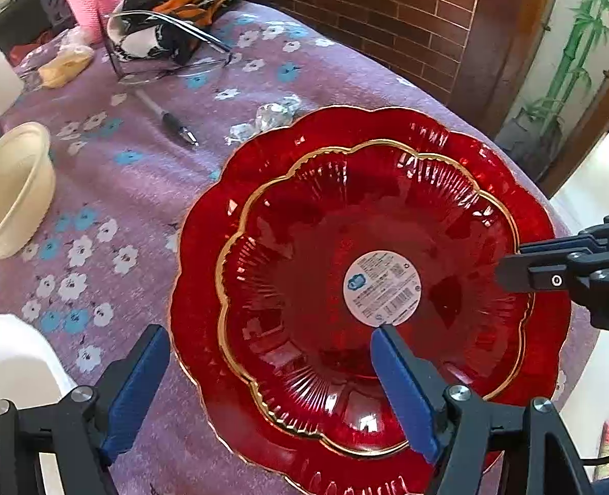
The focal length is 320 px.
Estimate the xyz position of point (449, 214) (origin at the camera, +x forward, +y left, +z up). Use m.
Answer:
(0.177, -0.089, 0.020)

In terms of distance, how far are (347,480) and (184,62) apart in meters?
0.368

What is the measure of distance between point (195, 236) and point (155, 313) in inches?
2.55

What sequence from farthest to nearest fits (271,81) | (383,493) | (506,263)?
(271,81)
(506,263)
(383,493)

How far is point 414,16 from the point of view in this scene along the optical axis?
0.623 meters

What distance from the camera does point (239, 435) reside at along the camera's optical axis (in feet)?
0.353

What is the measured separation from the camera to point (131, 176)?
8.31 inches

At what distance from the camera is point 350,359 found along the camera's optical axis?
156mm

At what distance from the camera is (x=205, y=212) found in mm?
152

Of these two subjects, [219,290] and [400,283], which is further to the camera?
[400,283]

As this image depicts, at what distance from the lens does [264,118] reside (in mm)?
219

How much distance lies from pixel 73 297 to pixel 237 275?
130mm

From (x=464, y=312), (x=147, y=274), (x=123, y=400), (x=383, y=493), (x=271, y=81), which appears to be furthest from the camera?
(x=271, y=81)

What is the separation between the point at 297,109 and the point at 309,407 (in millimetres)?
203

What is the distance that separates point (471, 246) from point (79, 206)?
0.930 ft

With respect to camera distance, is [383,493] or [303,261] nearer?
[383,493]

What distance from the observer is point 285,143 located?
0.562 ft

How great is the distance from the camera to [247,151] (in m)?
0.164

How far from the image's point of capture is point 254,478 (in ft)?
0.436

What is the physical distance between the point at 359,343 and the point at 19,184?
34.5 centimetres

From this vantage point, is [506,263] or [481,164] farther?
[481,164]

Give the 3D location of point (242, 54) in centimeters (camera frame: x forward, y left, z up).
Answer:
(27.9, 6.0, 20.0)

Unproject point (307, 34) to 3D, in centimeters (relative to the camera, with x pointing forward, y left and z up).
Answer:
(27.0, -0.9, 21.7)
